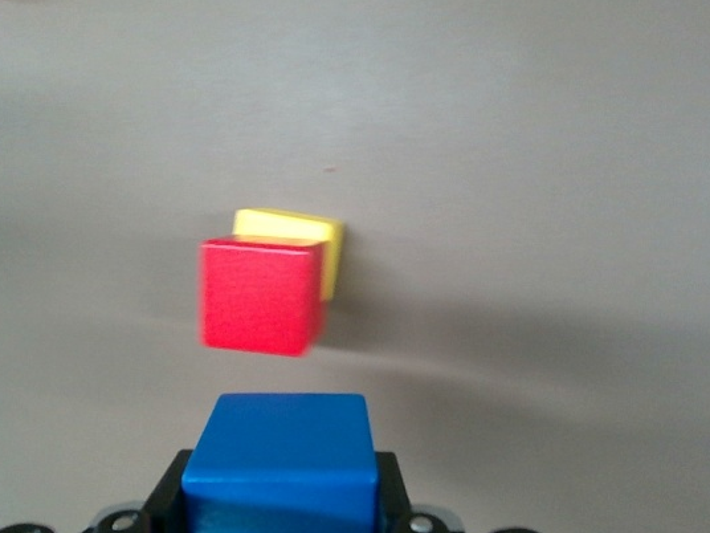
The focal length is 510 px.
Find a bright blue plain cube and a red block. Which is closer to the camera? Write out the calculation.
Bright blue plain cube: at (281, 477), depth ≈ 12.6 cm
Red block: at (260, 284), depth ≈ 21.7 cm
Comparison: 12.6 < 21.7
Closer to the camera: bright blue plain cube
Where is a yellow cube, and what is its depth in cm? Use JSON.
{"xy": [254, 222], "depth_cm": 26.6}
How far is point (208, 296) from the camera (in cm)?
22.3
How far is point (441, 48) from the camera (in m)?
0.281
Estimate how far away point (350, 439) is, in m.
0.144
